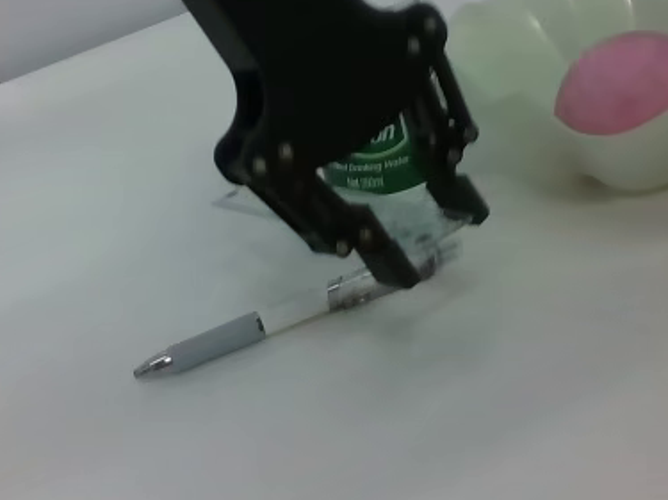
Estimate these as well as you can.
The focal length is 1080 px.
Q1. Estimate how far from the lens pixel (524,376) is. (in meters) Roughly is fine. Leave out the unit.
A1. 0.40

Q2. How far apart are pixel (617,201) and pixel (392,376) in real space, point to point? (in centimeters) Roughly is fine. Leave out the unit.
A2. 14

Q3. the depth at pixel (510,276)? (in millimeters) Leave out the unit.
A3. 455

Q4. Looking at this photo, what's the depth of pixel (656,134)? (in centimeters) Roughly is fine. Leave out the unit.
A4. 43

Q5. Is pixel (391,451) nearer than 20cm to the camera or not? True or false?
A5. False.

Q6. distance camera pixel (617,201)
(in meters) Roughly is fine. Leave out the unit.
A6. 0.48

